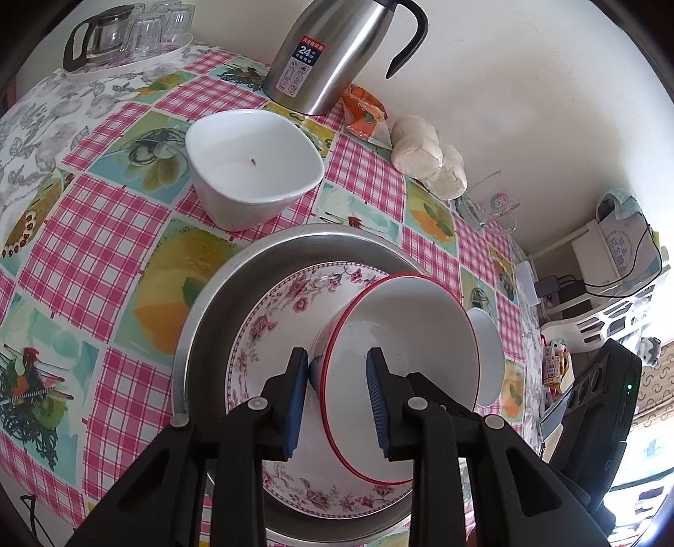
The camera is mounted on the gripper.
The distance between the lens and point (x=185, y=376) is 10.6 cm.
From the viewpoint of this photo, the steel basin @ (x=207, y=320) is 12.3 cm away.
The camera sees point (x=488, y=165) at a depth of 49.4 cm.
From the lens, point (x=465, y=148) is about 47.2 cm away.
Going straight from the steel basin @ (x=207, y=320) to point (x=183, y=341) covers 1.7 cm.
The depth of point (x=382, y=114) is 36.8 cm.
As far as I can tell, point (x=183, y=341) is 11.1 cm from the camera.
